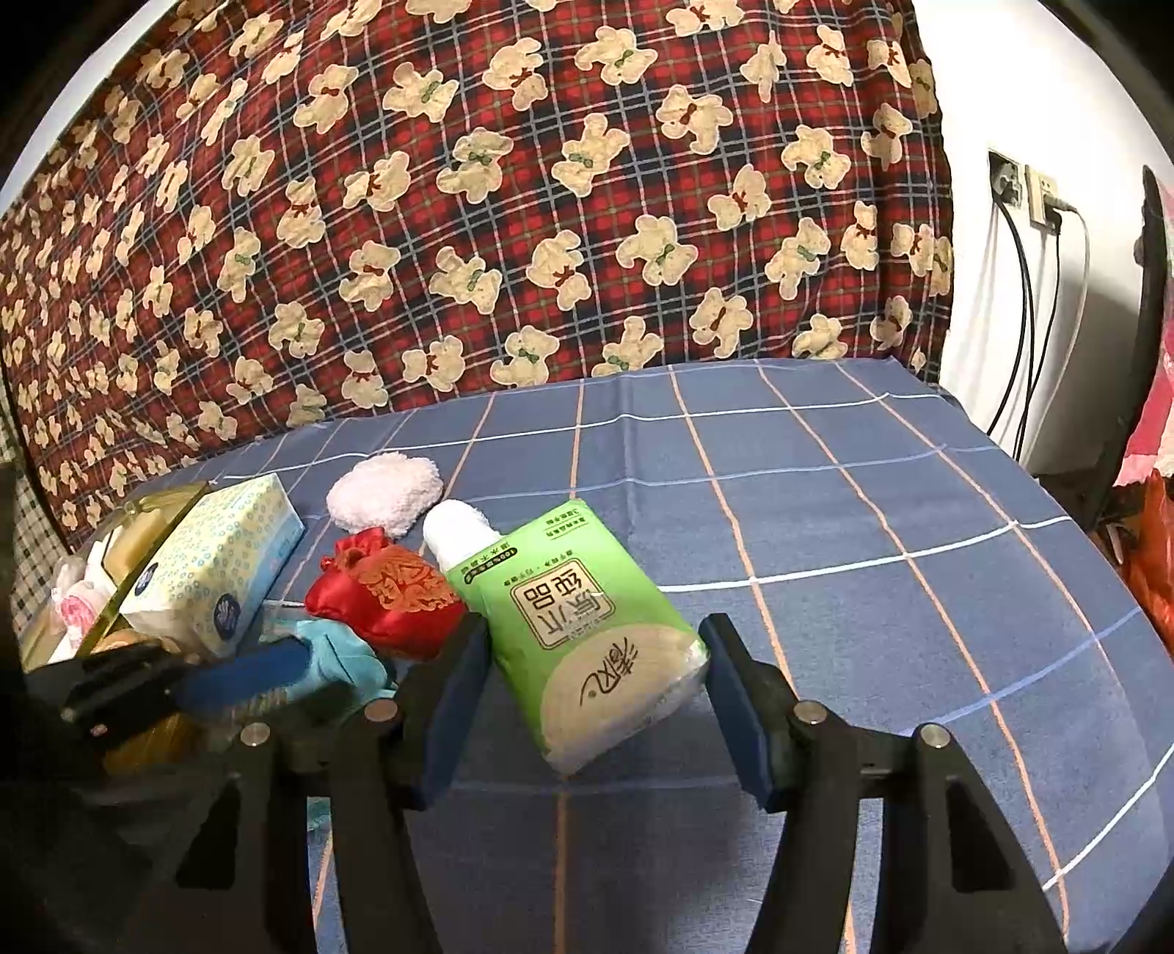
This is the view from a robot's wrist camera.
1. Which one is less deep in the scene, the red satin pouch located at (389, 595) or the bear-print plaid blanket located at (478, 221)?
red satin pouch
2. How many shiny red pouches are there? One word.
One
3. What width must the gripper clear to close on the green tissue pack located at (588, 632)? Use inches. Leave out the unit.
1.8
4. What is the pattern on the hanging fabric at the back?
It has cream teddy bears on a red and dark plaid background.
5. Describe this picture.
A gripper holds a green packet over a blue checked cloth, with a box, a red pouch and other small items on the left and a patterned curtain behind.
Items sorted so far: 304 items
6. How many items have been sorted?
304 items have been sorted so far.
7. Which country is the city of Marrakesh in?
Morocco
